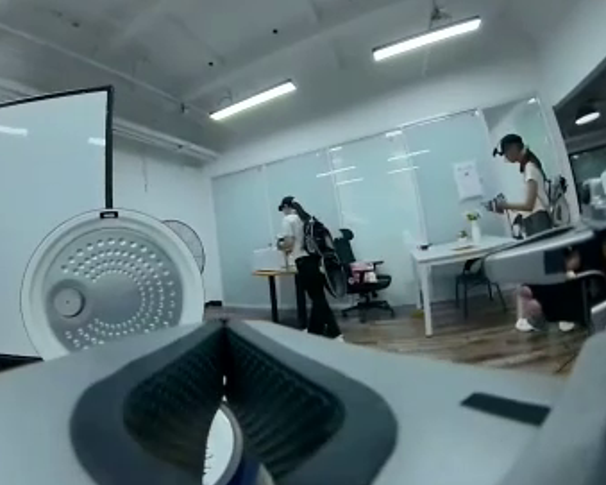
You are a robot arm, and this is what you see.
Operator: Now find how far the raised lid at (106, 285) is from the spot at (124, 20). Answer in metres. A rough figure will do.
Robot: 3.38
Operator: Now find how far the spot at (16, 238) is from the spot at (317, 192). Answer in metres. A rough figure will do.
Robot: 3.78
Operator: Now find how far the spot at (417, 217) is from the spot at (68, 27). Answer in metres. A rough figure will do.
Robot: 4.98
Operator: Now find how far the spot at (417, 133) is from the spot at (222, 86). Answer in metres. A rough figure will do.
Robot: 2.94
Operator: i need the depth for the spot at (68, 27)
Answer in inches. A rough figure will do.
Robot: 63
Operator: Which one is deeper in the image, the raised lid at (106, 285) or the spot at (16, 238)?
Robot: spot at (16, 238)
